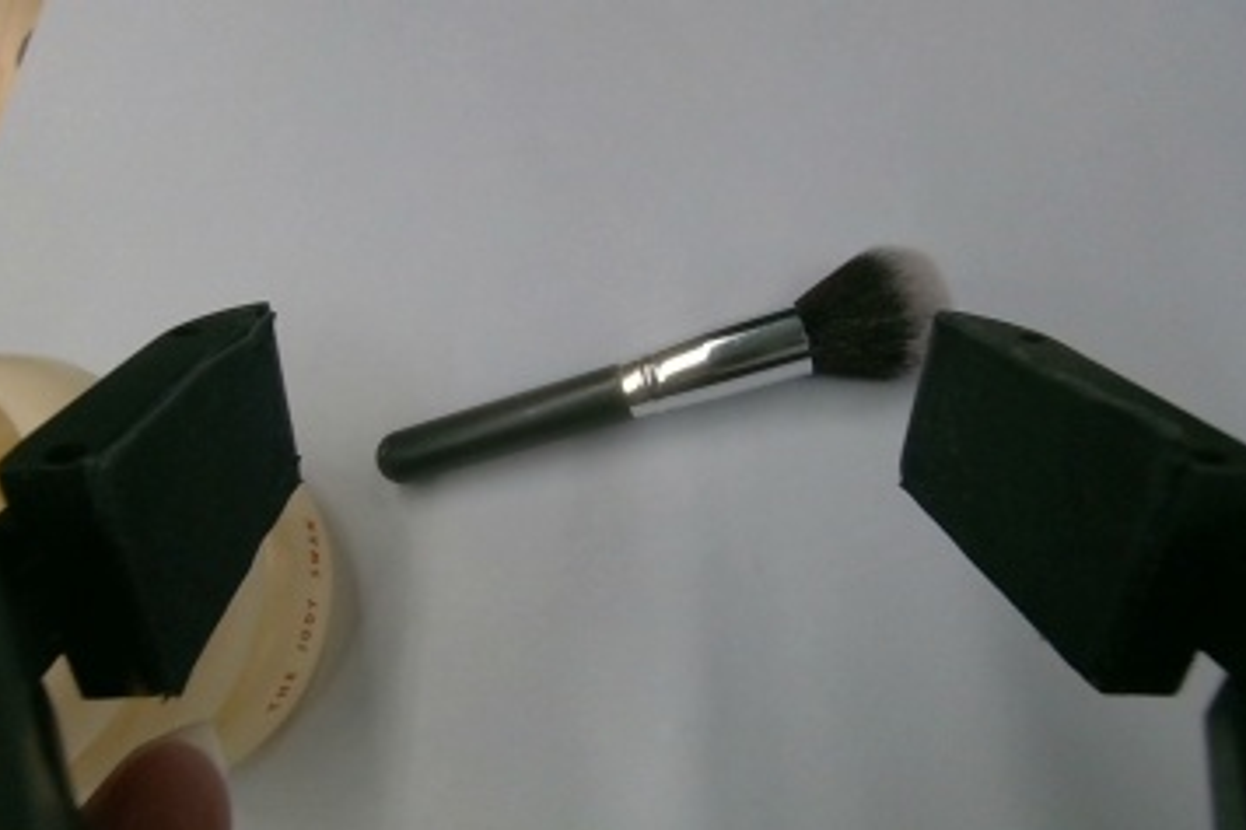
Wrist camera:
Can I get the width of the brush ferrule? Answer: 1.6 cm.
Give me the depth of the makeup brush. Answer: 19.5 cm.
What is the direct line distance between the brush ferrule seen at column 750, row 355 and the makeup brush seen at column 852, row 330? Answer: 2.6 cm.
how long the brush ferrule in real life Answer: 5.0 cm.
